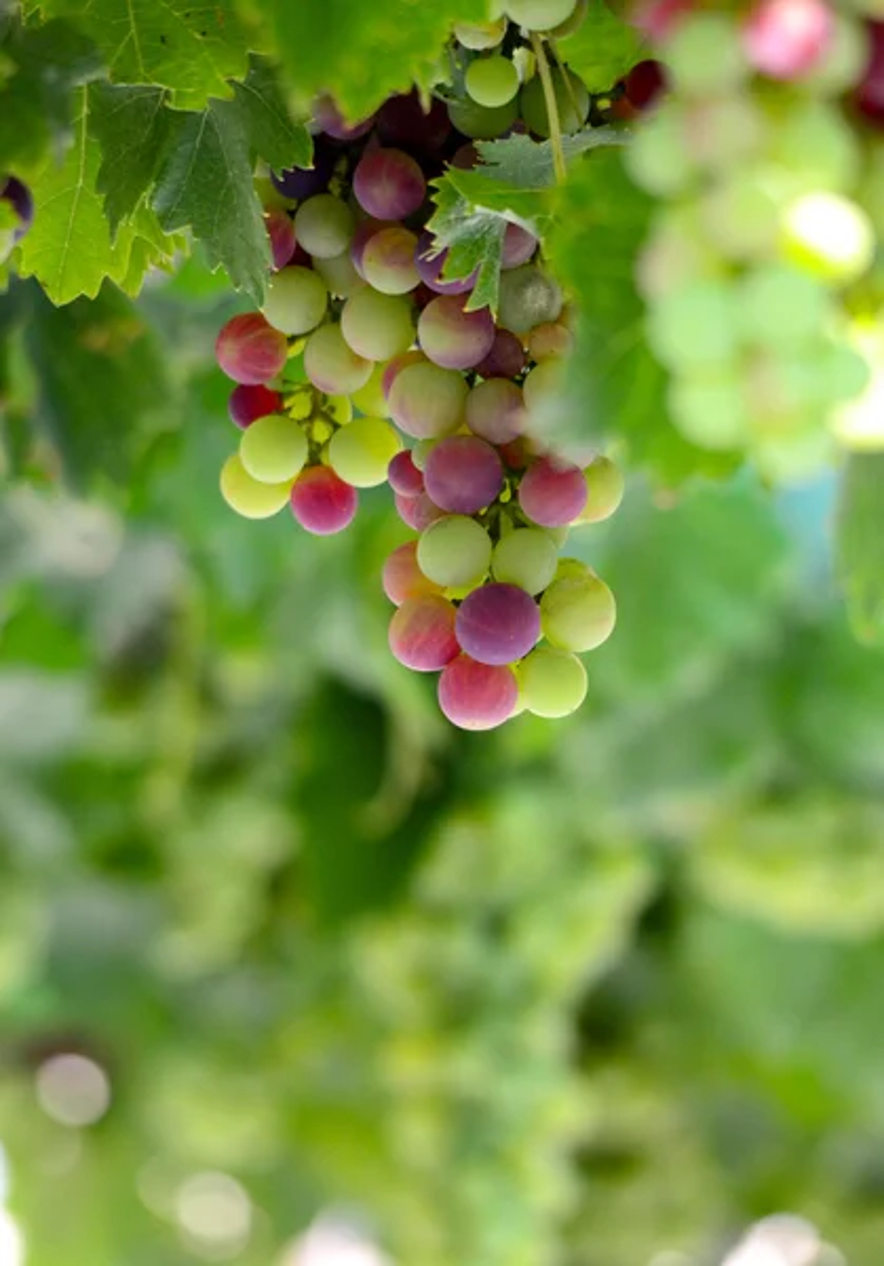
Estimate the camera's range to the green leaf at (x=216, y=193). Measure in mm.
561 mm
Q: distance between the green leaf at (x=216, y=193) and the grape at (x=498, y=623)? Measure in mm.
124 mm
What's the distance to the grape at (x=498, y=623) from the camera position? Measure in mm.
501 mm
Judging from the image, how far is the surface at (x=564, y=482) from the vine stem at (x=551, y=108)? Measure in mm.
76 mm
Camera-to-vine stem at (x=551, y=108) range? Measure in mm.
527 mm
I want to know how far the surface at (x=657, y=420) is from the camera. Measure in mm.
472 mm
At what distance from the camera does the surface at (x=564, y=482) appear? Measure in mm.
515 mm
